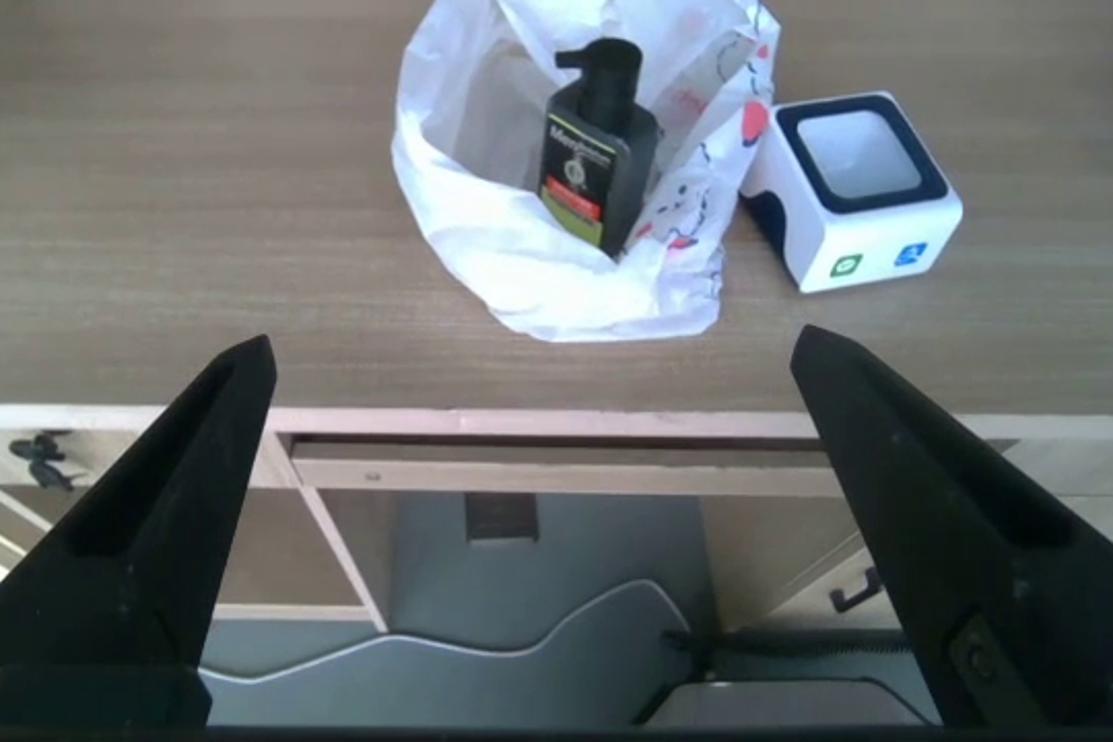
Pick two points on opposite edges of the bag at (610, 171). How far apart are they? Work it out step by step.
Physical size: about 21.6 cm
Edges: (396, 171), (745, 171)
Apparent size = 745 - 396 = 349 px
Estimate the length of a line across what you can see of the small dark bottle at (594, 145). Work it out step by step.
Physical size: about 6.4 cm
Edges: (545, 140), (654, 152)
Apparent size = sqrt((654 - 545)^2 + (152 - 140)^2) = 110 px
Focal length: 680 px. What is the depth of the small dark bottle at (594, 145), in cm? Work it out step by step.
Depth = focal length * physical size / apparent size = 680 * 6.4 / 110 = 39.6 cm
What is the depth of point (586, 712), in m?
0.964
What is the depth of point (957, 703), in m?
0.087
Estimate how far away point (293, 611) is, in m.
0.971
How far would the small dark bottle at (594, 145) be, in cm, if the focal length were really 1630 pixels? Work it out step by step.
Depth = focal length * physical size / apparent size = 1630 * 6.4 / 110 = 94.8 cm
